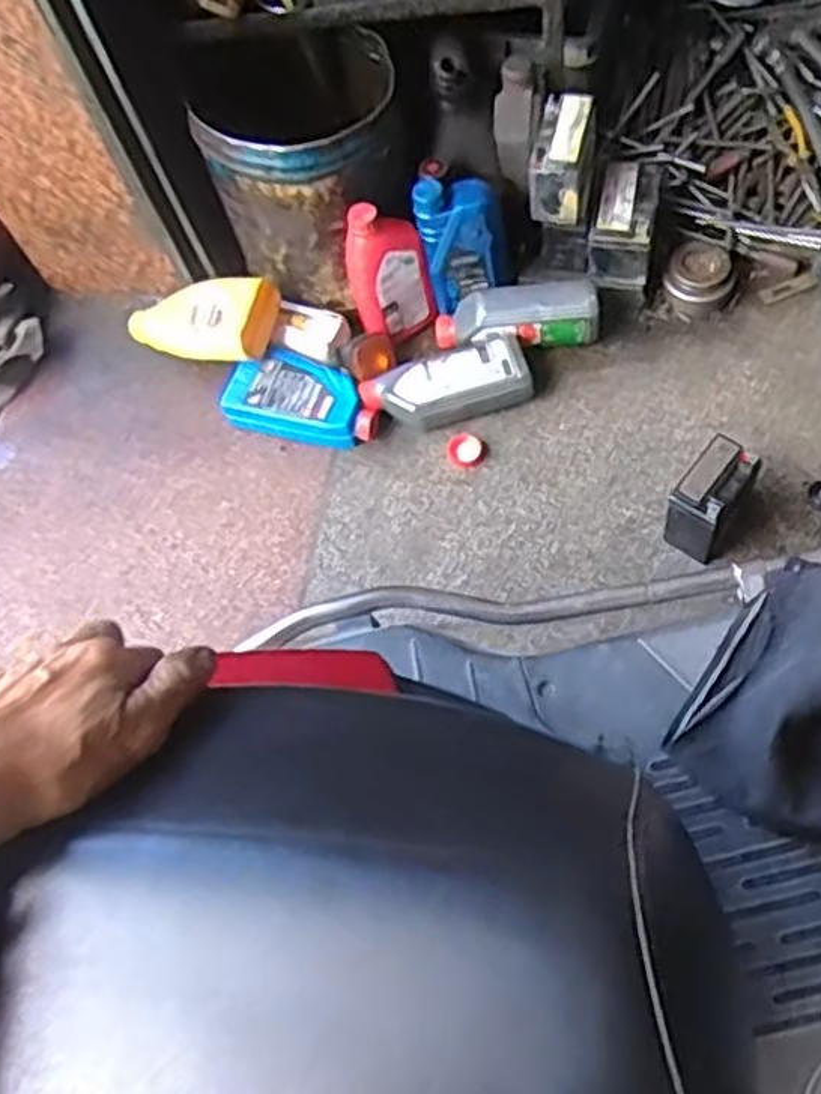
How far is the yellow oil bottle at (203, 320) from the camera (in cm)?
138.4
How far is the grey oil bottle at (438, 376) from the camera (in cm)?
133.2
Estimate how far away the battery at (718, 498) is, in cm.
120.4
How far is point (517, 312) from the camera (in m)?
1.33
